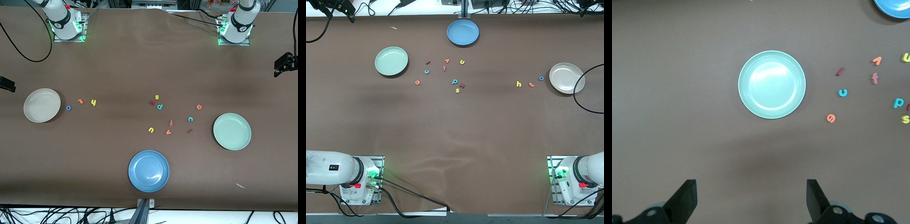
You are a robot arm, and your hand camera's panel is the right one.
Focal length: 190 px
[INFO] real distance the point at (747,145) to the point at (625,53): 0.465m
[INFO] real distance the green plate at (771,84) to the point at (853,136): 0.306m
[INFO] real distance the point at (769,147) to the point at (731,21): 0.397m
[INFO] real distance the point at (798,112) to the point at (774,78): 0.130m
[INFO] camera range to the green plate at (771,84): 0.561m
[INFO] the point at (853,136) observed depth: 0.580m
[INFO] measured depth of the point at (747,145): 0.588m
